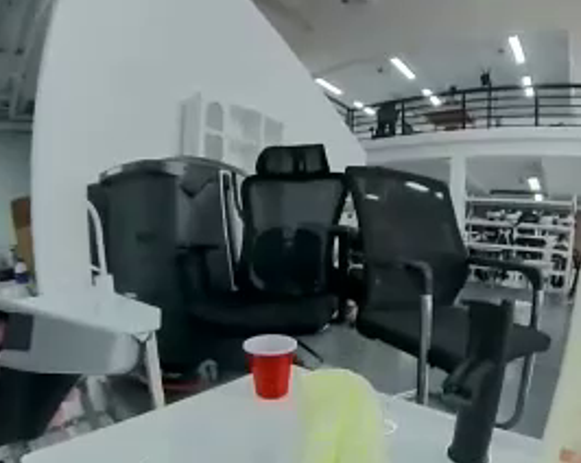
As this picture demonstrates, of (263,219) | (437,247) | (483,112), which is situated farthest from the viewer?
(483,112)

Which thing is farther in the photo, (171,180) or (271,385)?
(171,180)

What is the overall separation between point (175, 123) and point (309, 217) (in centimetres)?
180.5

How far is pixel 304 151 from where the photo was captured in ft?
5.290

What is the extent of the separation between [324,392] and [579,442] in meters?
0.257

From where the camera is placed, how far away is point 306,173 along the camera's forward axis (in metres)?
1.600

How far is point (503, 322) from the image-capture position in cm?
24.9

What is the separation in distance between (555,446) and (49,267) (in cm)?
184.7

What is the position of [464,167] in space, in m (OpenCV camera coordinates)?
(3.013, -1.269, 5.461)

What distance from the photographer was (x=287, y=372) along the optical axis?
431 mm

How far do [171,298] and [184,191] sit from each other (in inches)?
18.02

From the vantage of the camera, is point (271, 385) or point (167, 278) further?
point (167, 278)

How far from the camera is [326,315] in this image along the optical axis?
3.574 feet

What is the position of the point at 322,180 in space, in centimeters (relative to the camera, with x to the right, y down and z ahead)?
(14.4, -24.3, 157.1)

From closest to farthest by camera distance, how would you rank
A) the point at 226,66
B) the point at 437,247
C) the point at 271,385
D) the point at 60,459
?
the point at 60,459, the point at 271,385, the point at 437,247, the point at 226,66

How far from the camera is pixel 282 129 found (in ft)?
11.649

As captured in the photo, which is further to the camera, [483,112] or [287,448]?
[483,112]

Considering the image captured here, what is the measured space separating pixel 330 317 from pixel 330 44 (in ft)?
23.843

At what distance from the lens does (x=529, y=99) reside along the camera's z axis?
4.830 m

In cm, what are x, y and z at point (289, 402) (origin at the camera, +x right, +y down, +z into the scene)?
(-0.7, 23.2, 41.1)

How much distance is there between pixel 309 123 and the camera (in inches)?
152.59

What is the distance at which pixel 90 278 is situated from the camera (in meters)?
1.561

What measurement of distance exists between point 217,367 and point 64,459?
1248 mm
